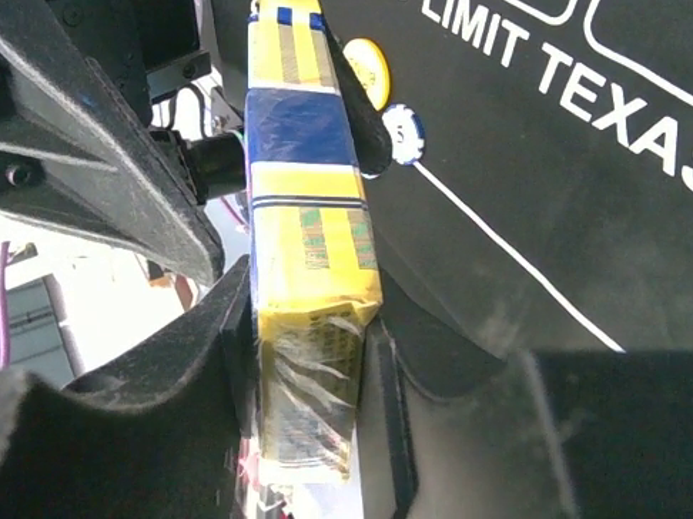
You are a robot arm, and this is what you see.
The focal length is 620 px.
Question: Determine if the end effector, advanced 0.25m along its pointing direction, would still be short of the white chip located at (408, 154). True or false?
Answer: False

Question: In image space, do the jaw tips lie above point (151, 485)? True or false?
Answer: True

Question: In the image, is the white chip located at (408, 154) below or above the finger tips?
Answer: Above

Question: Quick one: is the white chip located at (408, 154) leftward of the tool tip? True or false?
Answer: False

